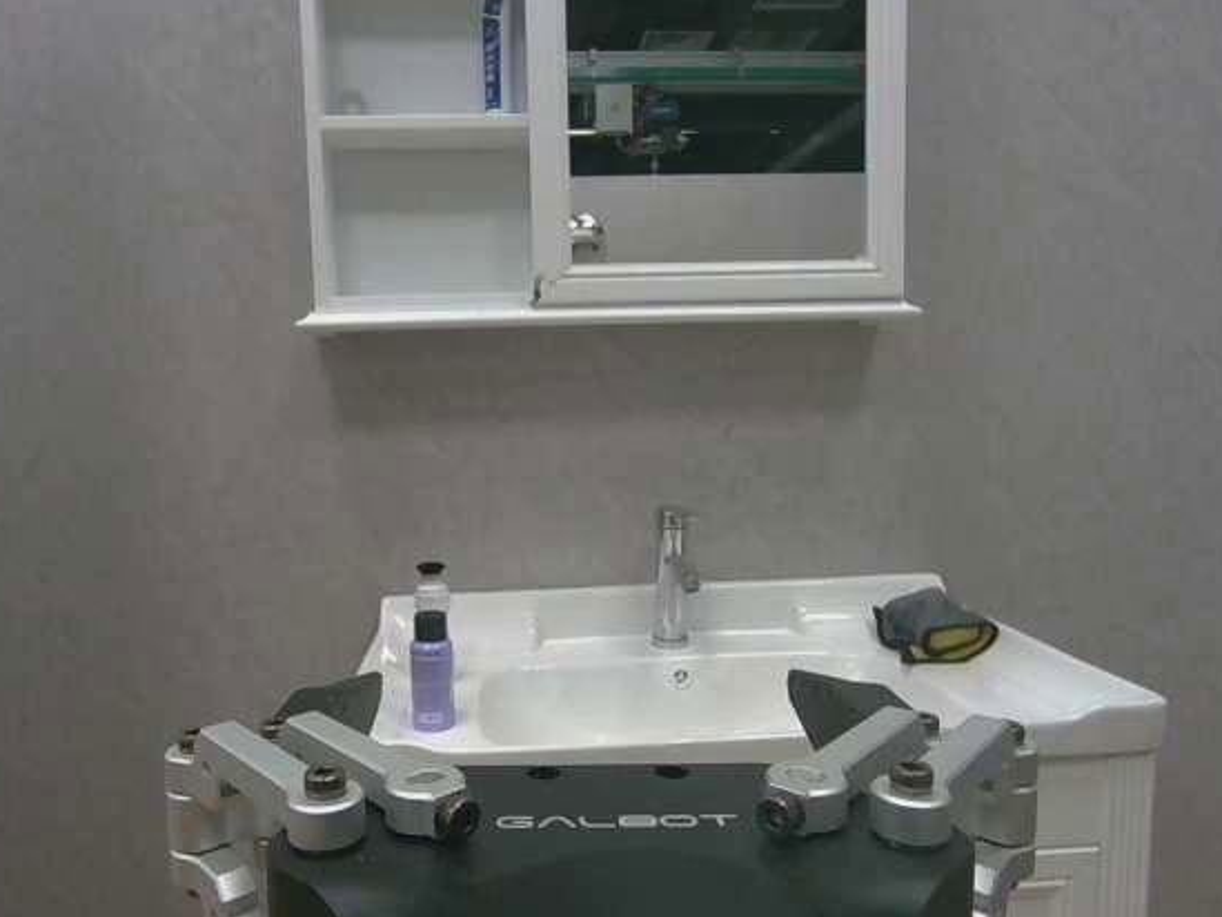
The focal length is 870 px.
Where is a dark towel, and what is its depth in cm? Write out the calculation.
Pixel: (933, 626)
Opposite edges: (875, 624), (996, 624)
Size in pixels = 996 - 875 = 121 px
Actual size ≈ 14.8 cm
Distance from the camera = focal length · actual size / size in pixels = 870 · 14.8 / 121 = 106.4 cm
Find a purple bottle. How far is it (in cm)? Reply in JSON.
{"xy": [428, 671], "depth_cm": 89.0}
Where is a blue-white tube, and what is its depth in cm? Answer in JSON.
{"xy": [493, 43], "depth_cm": 113.1}
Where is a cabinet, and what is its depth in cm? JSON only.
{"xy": [410, 208], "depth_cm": 117.4}
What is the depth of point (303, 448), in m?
1.200
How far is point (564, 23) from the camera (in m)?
1.065
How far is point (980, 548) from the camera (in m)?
1.275
